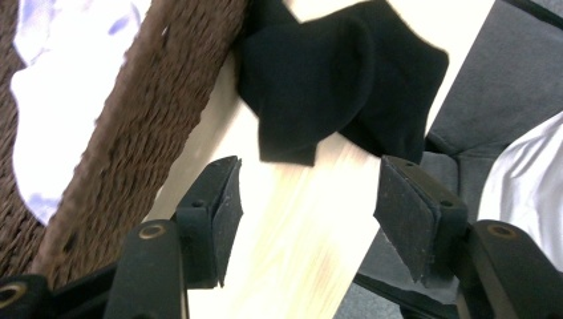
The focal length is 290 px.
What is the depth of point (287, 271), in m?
0.257
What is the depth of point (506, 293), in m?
0.051
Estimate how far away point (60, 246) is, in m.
0.119
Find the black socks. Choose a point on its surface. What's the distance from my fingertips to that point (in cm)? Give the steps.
Where the fingertips would meet: pixel (306, 178), depth ≈ 11.4 cm
Black socks: pixel (339, 85), depth ≈ 22.1 cm
Forward = object depth - fingertip depth = 22.1 - 11.4 = 10.7 cm
Right of the fingertips ≈ 3.4 cm
Down from the fingertips ≈ -6.4 cm
Straight-line distance = sqrt(forward^2 + right^2 + down^2) = sqrt(10.7^2 + 3.4^2 + (-6.4)^2) = 12.9 cm
